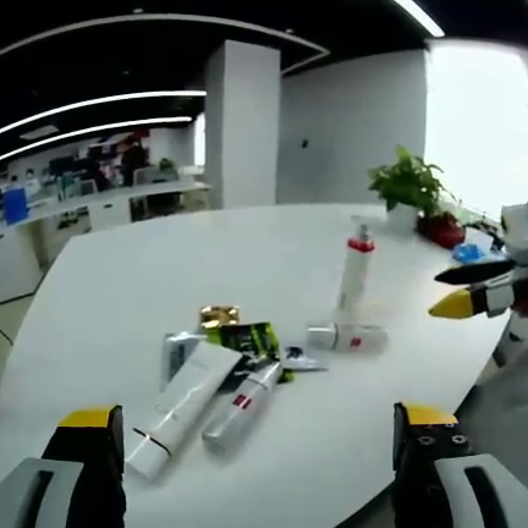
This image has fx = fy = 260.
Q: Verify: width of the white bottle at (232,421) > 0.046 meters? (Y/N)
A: N
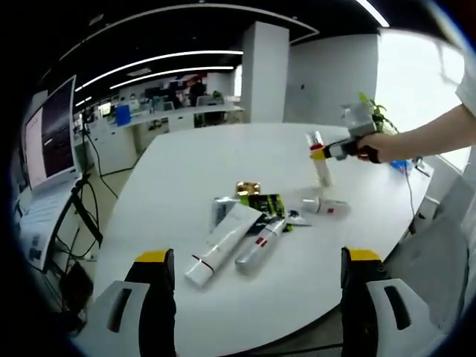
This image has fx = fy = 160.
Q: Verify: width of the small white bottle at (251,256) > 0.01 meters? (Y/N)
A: Y
